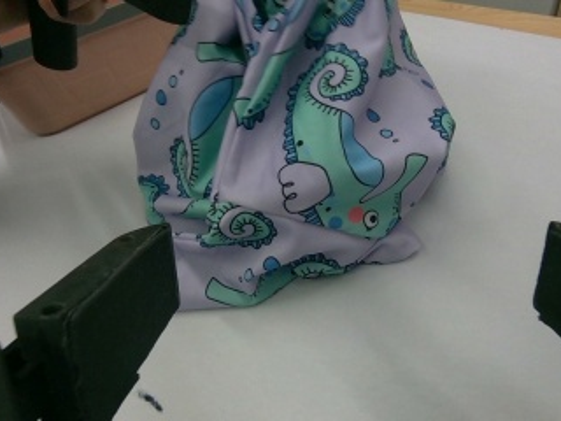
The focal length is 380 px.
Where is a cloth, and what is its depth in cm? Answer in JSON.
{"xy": [300, 149], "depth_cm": 17.5}
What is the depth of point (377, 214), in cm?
19.2
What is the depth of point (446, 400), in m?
0.151
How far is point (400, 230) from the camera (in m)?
0.206
